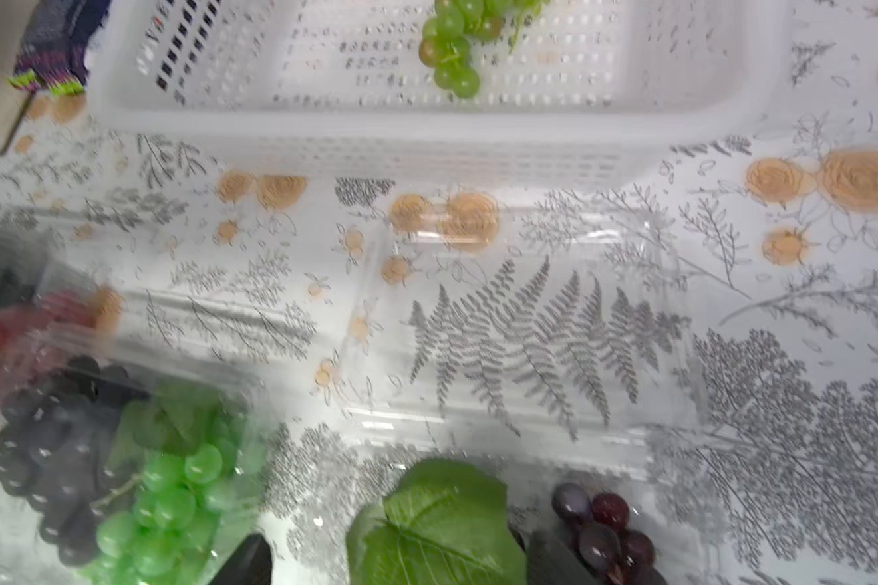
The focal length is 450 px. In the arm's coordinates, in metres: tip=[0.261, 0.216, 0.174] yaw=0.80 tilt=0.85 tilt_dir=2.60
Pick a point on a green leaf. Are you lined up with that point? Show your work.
Green leaf: pixel (442, 560)
Spot straight below the gripper: (456, 519)
Error right in the picture ≈ -0.005 m
Error up in the picture ≈ -0.015 m
Picture right, in the arm's axes = (cos(yaw), sin(yaw)) = (cos(0.80), sin(0.80)) = (0.697, 0.717)
Picture up, in the arm's axes = (-sin(yaw), cos(yaw)) = (-0.717, 0.697)
Move = error right × picture right + error up × picture up = -0.005 × (0.697, 0.717) + (-0.015) × (-0.717, 0.697) = (0.007, -0.014) m
Target = tip + move = (0.261, 0.216) + (0.007, -0.014) = (0.268, 0.202) m
Distance to move = √(0.007² + (-0.014)²) = 0.016 m
Lined up (within 0.02 m)? 0.016 < 0.02, so yes
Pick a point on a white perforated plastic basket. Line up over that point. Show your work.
White perforated plastic basket: pixel (274, 4)
Spot straight below the gripper: (456, 519)
Error right in the picture ≈ -0.139 m
Error up in the picture ≈ 0.360 m
Picture right, in the arm's axes = (cos(yaw), sin(yaw)) = (cos(0.80), sin(0.80)) = (0.697, 0.717)
Picture up, in the arm's axes = (-sin(yaw), cos(yaw)) = (-0.717, 0.697)
Move = error right × picture right + error up × picture up = -0.139 × (0.697, 0.717) + 0.360 × (-0.717, 0.697) = (-0.355, 0.151) m
Target = tip + move = (0.261, 0.216) + (-0.355, 0.151) = (-0.094, 0.367) m
Distance to move = √((-0.355)² + 0.151²) = 0.386 m
Already lined up (within 0.02 m)? 0.386 ≥ 0.02, so no
